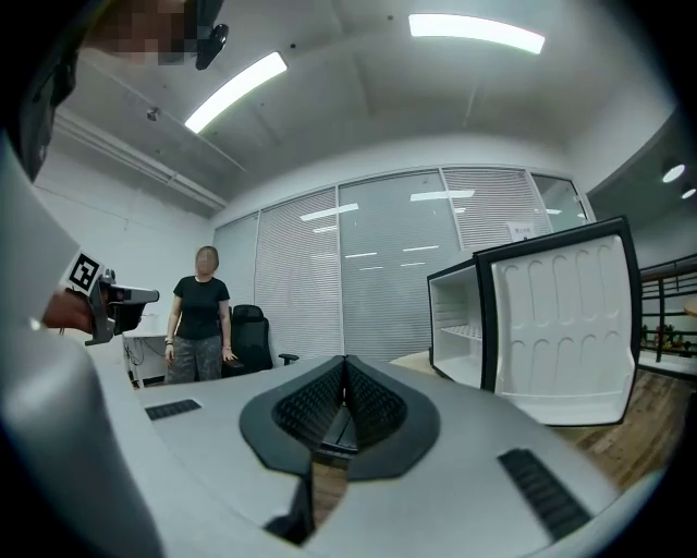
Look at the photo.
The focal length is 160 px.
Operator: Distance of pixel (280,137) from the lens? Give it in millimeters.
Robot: 2027 millimeters
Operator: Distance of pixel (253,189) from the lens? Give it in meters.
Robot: 2.186 meters
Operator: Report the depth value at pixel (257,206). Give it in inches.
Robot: 81.4 inches
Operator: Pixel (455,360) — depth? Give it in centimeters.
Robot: 67.4 centimeters
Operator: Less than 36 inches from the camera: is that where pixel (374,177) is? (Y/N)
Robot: N
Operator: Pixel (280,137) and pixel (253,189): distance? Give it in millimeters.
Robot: 934 millimeters
